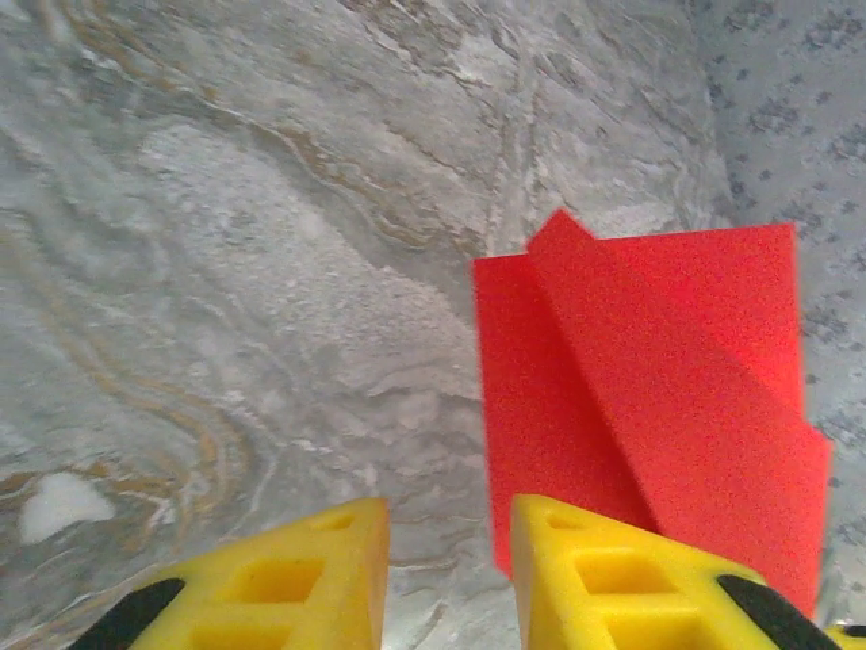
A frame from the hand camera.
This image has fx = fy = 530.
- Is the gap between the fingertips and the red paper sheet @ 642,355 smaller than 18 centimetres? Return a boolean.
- True
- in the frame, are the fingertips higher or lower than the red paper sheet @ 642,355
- Lower
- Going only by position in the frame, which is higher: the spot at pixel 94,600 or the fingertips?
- The fingertips
